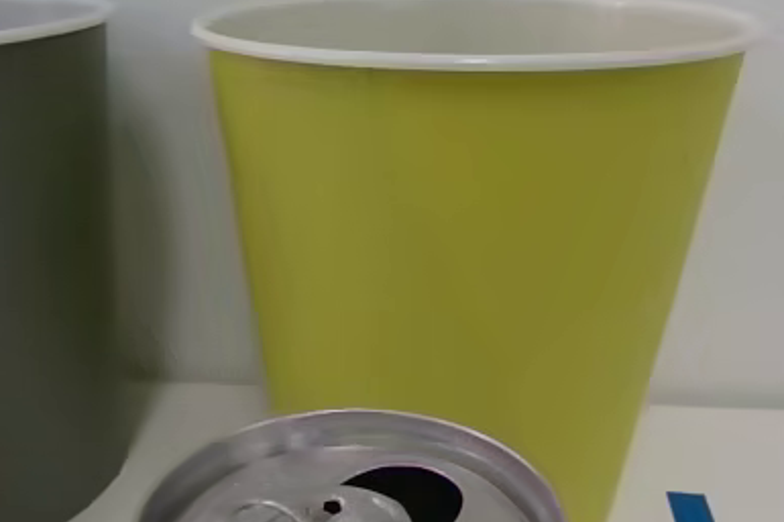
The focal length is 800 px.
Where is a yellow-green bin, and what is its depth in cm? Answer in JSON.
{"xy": [520, 223], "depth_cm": 23.9}
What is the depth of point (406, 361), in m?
0.273
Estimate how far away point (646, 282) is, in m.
0.274
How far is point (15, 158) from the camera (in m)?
0.300
